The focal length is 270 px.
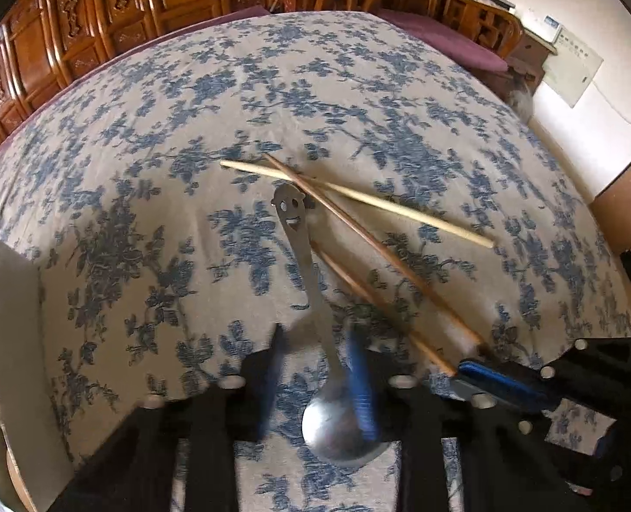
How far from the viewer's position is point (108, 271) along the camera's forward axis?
13.6 centimetres

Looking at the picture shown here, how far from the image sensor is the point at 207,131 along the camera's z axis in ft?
0.62

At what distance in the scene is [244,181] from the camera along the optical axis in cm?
16.7

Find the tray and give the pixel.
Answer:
(13, 317)

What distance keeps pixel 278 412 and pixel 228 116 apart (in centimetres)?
21.9

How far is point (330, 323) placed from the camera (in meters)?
0.13

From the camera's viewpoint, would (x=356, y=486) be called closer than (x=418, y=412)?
No

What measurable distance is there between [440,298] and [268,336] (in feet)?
0.31

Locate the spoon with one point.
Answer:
[318, 317]

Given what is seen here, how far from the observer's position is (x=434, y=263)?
14.8 centimetres

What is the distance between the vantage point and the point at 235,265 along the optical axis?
0.14m

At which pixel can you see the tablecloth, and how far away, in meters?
(143, 186), 0.164 meters

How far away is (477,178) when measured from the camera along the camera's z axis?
0.597ft

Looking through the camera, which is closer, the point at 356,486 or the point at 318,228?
the point at 356,486

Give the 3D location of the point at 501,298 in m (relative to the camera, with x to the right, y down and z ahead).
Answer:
(0.120, 0.026, 0.140)

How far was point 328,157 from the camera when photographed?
7.03 inches

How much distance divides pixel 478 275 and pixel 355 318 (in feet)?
0.28

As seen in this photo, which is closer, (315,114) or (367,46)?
(315,114)

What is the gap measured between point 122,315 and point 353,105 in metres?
0.24

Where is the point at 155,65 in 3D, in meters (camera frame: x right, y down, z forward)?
(-0.233, -0.282, 0.263)
